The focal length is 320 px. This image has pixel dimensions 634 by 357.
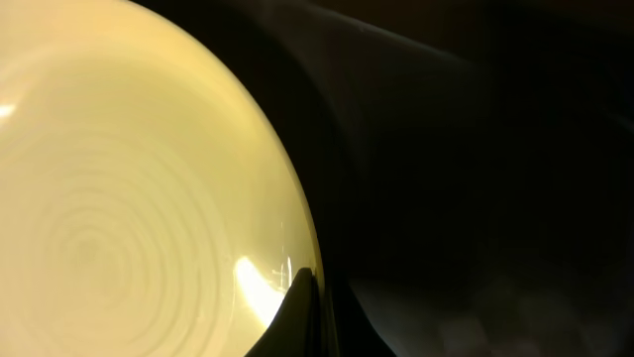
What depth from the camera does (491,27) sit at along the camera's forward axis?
0.090m

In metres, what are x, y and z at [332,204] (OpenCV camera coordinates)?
(0.006, 0.009, 0.104)

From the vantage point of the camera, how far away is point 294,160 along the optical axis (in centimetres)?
10.5

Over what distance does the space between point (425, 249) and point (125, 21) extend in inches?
5.06

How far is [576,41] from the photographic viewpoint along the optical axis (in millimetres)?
86

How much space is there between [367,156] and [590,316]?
79mm

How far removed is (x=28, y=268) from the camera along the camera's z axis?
128 millimetres

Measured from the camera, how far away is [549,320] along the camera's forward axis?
0.094 meters

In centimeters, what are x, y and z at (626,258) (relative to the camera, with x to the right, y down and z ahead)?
(8.6, 2.2, 8.8)

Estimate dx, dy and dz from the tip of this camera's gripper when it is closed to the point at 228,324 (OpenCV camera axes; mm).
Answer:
(-31, 19, 21)

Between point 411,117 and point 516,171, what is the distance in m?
0.034

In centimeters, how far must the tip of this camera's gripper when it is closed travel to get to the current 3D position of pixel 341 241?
1.9

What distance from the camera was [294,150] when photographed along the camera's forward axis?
0.105 meters

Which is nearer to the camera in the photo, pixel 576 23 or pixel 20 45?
pixel 576 23

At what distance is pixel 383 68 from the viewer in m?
0.097

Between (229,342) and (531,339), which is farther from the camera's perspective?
(229,342)

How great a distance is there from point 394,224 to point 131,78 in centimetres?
10.6

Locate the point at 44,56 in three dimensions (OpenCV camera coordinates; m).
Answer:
(-0.104, -0.047, 0.123)

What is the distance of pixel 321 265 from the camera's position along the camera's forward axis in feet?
0.330

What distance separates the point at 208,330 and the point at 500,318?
0.325 ft

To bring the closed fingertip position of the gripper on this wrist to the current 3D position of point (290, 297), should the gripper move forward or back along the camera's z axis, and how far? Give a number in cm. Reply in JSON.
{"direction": "back", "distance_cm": 1.8}

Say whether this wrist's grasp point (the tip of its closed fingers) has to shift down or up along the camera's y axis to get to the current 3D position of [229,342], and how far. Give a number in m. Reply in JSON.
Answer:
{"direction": "down", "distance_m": 0.025}

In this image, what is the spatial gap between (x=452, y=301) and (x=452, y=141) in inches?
1.94

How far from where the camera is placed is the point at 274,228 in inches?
4.36

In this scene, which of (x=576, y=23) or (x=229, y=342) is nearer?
(x=576, y=23)
